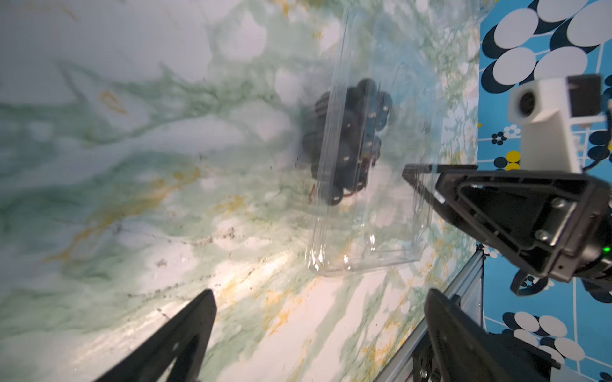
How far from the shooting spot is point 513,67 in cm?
53.5

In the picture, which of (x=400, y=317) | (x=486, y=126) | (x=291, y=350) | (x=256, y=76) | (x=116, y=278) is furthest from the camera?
(x=486, y=126)

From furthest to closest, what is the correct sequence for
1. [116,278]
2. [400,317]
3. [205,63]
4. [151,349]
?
[400,317], [205,63], [116,278], [151,349]

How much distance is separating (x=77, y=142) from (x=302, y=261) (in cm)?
16.5

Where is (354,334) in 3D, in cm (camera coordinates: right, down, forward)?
(4.4, 17.0, 25.1)

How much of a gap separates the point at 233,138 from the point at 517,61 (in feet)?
2.34

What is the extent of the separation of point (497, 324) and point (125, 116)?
35.57 inches

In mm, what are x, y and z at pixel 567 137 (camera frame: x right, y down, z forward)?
(186, -29, 158)

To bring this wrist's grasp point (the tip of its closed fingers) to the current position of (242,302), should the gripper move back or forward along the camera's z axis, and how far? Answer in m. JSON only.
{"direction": "forward", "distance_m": 0.066}

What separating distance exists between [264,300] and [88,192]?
13.0 centimetres

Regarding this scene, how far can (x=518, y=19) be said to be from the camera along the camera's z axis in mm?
518

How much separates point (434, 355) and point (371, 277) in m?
0.22

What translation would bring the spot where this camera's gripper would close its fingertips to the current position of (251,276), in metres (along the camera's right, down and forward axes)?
(-0.051, 0.020, 0.070)

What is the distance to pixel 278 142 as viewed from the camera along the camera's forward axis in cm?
17.5

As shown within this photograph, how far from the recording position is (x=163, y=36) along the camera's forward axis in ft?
0.41

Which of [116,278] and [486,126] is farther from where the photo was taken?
[486,126]

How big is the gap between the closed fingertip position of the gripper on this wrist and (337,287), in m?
0.15

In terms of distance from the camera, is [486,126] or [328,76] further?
[486,126]

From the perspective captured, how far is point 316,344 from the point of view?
0.699 ft

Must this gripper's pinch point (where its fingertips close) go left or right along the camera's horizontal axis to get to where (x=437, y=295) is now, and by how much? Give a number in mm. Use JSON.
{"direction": "right", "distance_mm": 49}

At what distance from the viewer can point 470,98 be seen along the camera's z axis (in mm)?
494

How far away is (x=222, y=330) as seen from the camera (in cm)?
15.3

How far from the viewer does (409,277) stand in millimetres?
336

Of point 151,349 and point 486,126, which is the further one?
point 486,126

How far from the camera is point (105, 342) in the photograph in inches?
4.50

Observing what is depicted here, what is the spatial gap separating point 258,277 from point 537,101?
10.13 inches

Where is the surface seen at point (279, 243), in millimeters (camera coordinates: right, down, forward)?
(-31, 50, 180)
